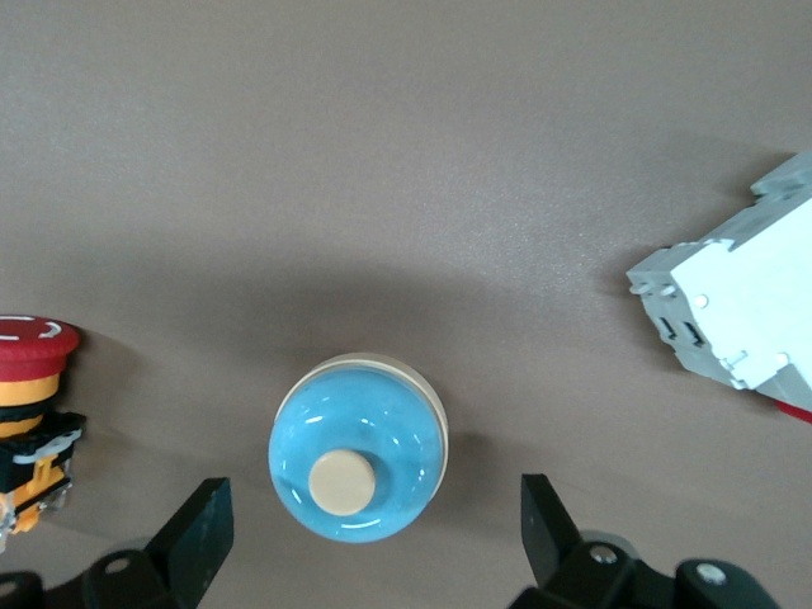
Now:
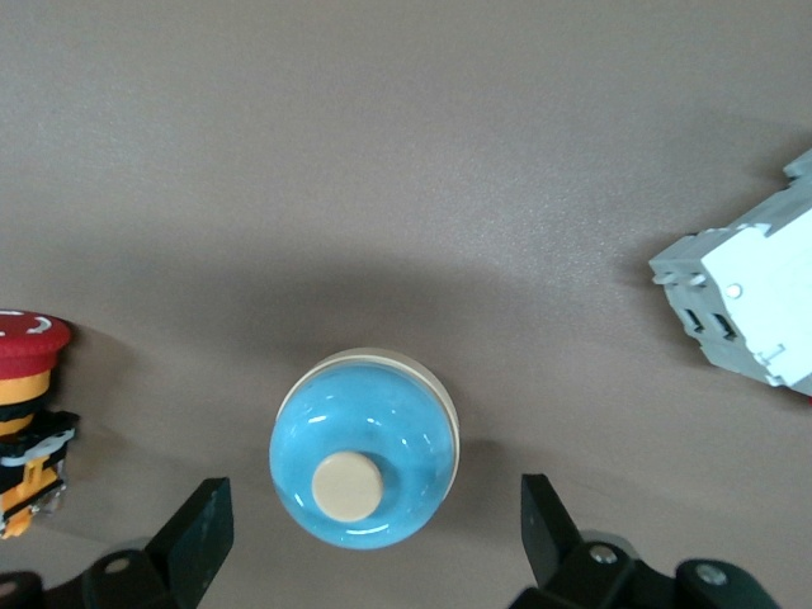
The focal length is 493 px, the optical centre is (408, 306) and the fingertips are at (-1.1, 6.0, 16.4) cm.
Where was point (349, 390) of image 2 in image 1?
[344, 392]
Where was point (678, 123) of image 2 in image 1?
[653, 144]
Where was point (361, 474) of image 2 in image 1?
[355, 471]
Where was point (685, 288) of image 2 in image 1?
[658, 298]
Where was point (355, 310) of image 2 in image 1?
[350, 316]
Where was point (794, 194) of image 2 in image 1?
[758, 211]
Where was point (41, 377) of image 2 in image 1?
[51, 379]
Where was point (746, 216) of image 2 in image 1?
[716, 231]
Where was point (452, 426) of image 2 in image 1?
[441, 427]
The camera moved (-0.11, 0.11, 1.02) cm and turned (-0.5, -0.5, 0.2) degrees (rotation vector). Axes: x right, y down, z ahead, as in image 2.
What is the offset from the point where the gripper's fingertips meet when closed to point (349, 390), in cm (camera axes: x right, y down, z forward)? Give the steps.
Match in image 1: (344, 392)
Lens distortion: small
With the camera's turn undone = (344, 392) rotated by (0.5, 0.5, -0.2) degrees = (349, 388)
Parallax in y = 388 - 390 = -2 px, too small to triangulate
Depth by eye ≈ 14.5 cm
Right of the camera = (x - centre x) × depth / focal length = (349 - 408) × 14.5 / 493 = -1.7 cm
Down from the camera = (y - centre y) × depth / focal length = (390 - 306) × 14.5 / 493 = 2.5 cm
Offset = (right, down, depth) - fingertips = (-1.7, 2.5, 14.5) - (-1.1, 6.0, 16.4) = (-0.6, -3.5, -1.9) cm
If I closed now, would that point be between the fingertips? no
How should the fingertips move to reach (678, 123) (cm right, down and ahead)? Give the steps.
Match in image 1: (653, 144)
Lens distortion: small
With the camera's turn undone = (653, 144) rotated by (0.5, 0.5, -0.2) degrees = (659, 138)
Parallax in x = 659 - 678 = -19 px
Pixels from centre = 659 - 408 = 251 px
Depth = (focal length × move right - pixels from centre × move ahead) / parallax = (493 × (-0.11) - 251 × 1.02) / (-19) = (-54.23 - 256.02) / (-19) = -310.25 / (-19) = 16.3 cm
Right of the camera = (x - centre x) × depth / focal length = (678 - 408) × 16.3 / 493 = 8.9 cm
Down from the camera = (y - centre y) × depth / focal length = (123 - 306) × 16.3 / 493 = -6.1 cm
Offset = (right, down, depth) - fingertips = (8.9, -6.1, 16.3) - (-1.1, 6.0, 16.4) = (10.0, -12.1, -0.1) cm
If I closed now, would that point be between the fingertips? no
